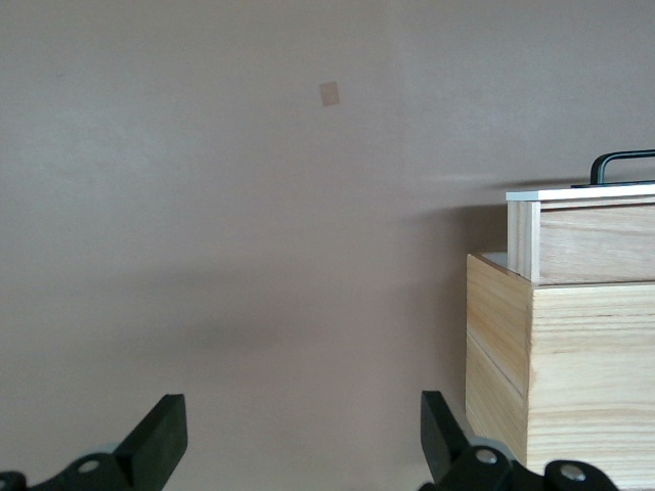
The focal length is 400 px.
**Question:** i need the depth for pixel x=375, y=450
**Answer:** 61.5 cm

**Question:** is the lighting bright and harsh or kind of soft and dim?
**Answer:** fairly soft and dim

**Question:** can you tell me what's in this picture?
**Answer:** two black gripper fingers poke in at the bottom in front of a plain greyish surface, with stacked light wooden boxes on the right, the top one with a black handle.

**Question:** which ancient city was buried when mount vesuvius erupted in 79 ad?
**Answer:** pompeii, along with herculaneum

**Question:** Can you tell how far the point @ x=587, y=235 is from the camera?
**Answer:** 37.7 cm

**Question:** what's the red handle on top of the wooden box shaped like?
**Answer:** the handle's actually black, and it's a bent bar

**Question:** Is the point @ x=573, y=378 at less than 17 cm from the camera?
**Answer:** no

